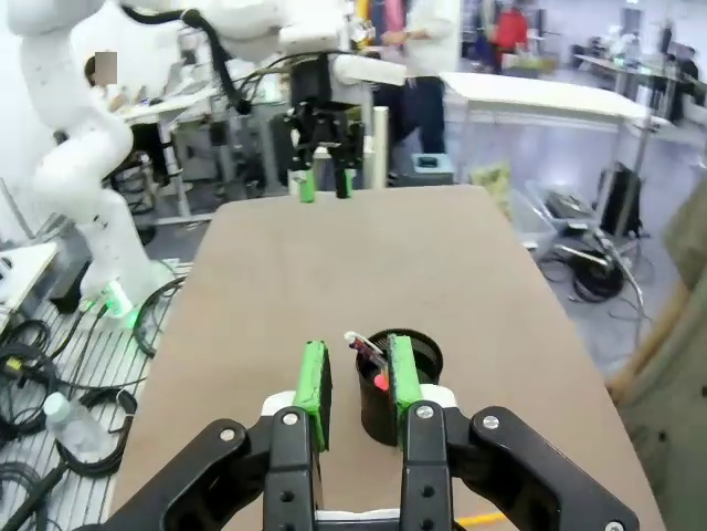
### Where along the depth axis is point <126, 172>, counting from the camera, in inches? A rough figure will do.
110 inches

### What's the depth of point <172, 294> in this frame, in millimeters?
805 millimeters

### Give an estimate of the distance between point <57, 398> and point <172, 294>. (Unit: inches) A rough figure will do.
15 inches

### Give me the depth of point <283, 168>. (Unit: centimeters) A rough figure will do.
232 centimeters

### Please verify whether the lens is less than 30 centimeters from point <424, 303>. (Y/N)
N

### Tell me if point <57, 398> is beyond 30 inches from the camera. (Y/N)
N

